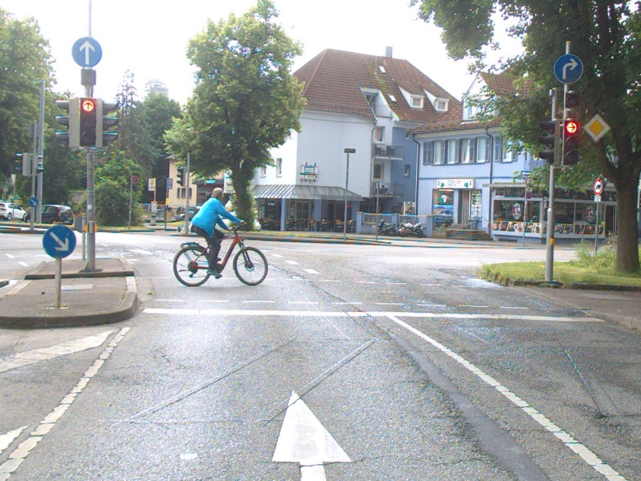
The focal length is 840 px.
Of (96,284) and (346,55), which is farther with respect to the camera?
(346,55)

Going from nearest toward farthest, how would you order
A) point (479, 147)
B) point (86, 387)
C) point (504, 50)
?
point (86, 387) → point (504, 50) → point (479, 147)

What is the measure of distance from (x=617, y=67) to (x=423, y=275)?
22.3 feet

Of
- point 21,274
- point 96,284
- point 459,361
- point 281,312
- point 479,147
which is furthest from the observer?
point 479,147

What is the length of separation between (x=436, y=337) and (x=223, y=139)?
35.0m

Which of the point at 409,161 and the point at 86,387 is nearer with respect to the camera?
the point at 86,387

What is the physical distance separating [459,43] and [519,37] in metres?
1.73

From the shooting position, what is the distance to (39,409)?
6.46 m

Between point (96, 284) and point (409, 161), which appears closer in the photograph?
point (96, 284)

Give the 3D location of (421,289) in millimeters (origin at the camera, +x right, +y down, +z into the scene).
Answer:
(2005, 915, 16621)

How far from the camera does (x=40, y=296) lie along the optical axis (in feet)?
42.6

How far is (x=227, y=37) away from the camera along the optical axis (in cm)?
4072

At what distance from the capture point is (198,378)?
25.1 feet

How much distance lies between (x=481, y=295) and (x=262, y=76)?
27275 millimetres

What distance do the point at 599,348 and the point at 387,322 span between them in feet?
9.55

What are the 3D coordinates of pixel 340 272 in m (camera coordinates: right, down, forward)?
(0.49, 0.72, 19.83)

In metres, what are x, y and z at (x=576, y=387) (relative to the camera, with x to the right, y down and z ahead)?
(2.26, 1.24, 7.37)

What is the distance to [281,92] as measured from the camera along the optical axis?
40.7 meters

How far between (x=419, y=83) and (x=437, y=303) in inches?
2392

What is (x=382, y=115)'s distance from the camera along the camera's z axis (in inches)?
2728

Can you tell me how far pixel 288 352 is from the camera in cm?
893

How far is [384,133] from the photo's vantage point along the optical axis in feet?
222

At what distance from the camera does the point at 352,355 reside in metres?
8.83
